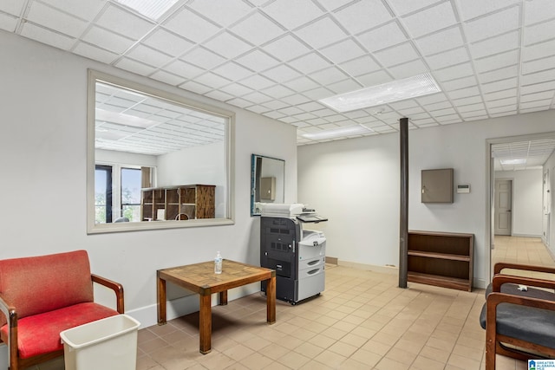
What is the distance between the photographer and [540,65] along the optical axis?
2871 millimetres

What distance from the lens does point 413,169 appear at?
18.1 ft

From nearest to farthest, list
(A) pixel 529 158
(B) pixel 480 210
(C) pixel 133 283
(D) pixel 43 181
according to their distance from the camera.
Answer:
(D) pixel 43 181 < (C) pixel 133 283 < (B) pixel 480 210 < (A) pixel 529 158

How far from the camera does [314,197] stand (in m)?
6.83

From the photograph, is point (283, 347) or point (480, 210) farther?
point (480, 210)

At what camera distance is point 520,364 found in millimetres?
2516

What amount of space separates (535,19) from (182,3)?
249cm

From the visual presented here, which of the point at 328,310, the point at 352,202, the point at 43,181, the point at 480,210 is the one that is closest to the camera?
the point at 43,181

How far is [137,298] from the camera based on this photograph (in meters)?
3.19

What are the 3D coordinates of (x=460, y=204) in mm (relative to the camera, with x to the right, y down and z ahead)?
(3024, 316, 5016)

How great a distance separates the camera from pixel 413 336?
3.04m

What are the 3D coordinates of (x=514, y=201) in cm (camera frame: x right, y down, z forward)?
(870, 60, 1110)

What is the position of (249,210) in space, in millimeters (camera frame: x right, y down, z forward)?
(-420, 375, 4512)

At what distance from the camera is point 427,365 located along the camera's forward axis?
8.23 ft

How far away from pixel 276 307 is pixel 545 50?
3795 mm

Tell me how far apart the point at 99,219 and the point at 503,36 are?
393 cm

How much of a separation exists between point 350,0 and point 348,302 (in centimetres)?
349

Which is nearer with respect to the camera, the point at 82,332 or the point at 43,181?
the point at 82,332

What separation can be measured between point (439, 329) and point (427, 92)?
2.72 m

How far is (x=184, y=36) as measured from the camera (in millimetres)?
2465

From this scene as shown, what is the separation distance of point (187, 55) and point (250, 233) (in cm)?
259

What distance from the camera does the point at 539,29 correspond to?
7.52 feet

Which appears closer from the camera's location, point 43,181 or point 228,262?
point 43,181
